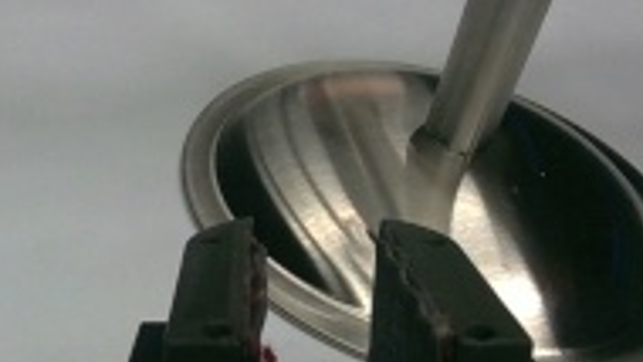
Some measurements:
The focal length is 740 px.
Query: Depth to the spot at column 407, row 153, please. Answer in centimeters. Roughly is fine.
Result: It's about 21 cm away.
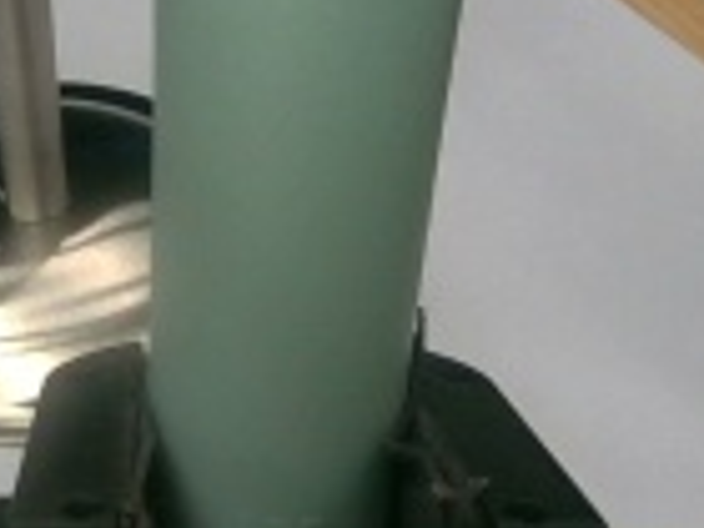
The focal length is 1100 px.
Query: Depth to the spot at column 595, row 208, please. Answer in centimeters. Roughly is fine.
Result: It's about 38 cm away.
